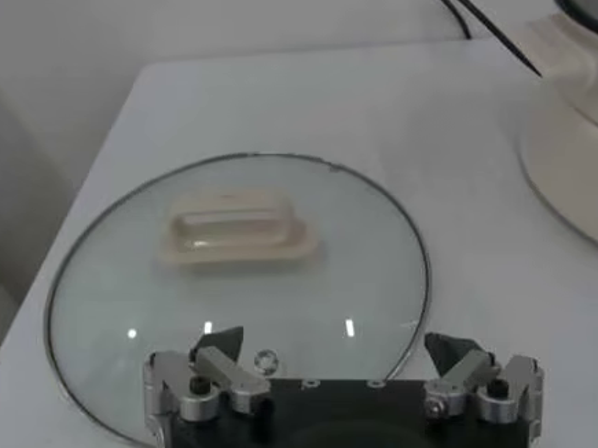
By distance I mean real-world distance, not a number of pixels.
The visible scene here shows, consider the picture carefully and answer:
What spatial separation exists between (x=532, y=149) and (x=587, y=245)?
9.5 centimetres

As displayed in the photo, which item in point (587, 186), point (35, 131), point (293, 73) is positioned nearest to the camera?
point (587, 186)

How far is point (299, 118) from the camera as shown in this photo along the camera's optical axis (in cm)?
50.3

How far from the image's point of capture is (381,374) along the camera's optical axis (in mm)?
280

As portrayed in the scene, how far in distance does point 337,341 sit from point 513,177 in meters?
0.23

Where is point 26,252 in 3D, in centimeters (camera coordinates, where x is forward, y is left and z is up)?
(87.2, 52.0, -5.4)

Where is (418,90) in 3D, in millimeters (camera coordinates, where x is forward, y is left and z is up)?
(528, -141, 157)

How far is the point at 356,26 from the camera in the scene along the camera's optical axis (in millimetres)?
612

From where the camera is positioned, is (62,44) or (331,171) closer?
(331,171)

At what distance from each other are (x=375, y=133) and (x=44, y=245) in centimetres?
69.6

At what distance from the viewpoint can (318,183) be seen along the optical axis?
0.41 meters

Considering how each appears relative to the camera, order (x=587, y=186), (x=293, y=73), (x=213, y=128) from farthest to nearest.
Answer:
(x=293, y=73)
(x=213, y=128)
(x=587, y=186)

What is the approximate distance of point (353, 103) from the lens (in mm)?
517

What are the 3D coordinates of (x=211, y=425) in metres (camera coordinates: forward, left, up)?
(0.141, 0.028, -0.063)

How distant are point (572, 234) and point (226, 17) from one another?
0.49 meters

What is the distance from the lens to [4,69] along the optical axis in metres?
0.63

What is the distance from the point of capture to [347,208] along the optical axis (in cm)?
38.6

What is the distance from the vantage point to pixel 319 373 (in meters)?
0.28

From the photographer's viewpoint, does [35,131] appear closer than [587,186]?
No

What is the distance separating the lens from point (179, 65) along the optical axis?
622 mm

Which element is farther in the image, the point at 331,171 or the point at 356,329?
the point at 331,171

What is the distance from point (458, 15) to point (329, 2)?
0.18 metres

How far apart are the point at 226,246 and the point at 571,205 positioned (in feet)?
0.87
